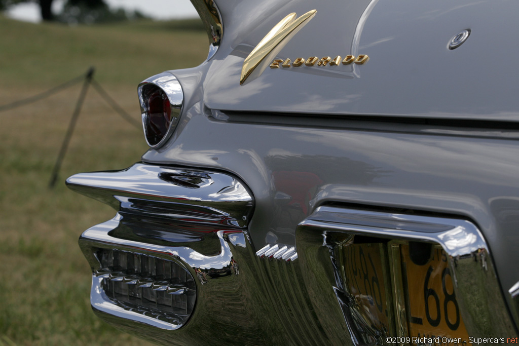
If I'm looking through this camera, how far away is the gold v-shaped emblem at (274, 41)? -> 4.0 ft
